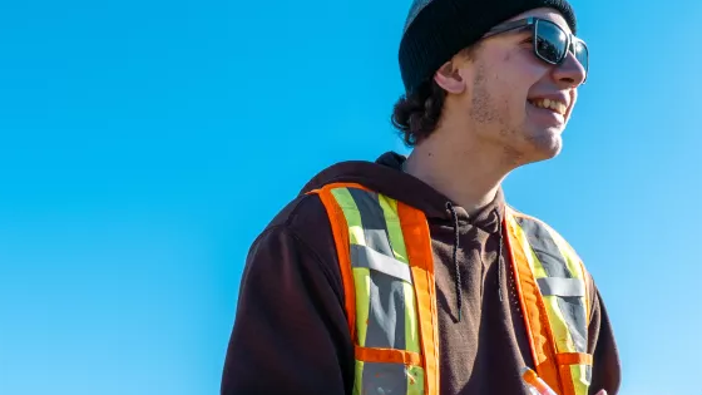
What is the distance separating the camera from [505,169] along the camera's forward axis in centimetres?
226

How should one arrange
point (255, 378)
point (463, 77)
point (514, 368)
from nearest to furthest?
point (255, 378), point (514, 368), point (463, 77)

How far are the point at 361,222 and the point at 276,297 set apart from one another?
0.88 ft

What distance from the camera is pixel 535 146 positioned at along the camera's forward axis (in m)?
2.18

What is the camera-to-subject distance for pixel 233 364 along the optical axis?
1681 mm

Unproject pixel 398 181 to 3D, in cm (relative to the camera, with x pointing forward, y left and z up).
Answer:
(210, -10, 3)

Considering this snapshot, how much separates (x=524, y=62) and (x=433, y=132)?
11.2 inches

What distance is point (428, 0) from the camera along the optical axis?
2433 mm

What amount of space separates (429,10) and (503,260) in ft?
2.12

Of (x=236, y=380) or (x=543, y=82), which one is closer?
(x=236, y=380)

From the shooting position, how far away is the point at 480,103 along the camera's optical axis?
224 cm

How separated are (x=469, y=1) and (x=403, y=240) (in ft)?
2.18

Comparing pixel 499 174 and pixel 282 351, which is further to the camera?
pixel 499 174

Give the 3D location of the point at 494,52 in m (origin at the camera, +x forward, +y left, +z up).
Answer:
(2.28, -0.33, 0.33)

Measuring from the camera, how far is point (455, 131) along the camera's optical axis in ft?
7.55

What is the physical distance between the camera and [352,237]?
73.3 inches

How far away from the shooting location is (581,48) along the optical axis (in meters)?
2.37

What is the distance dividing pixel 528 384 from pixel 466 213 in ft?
1.51

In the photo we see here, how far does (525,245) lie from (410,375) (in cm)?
63

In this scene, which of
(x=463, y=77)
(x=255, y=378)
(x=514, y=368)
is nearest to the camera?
(x=255, y=378)

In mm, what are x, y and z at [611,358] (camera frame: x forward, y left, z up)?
(2352, -617, -381)

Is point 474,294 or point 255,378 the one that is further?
point 474,294

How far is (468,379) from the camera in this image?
1902 mm
